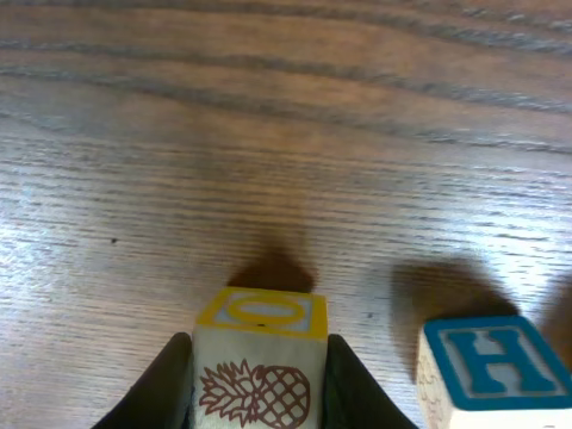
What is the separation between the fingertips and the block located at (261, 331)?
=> 1.6 cm
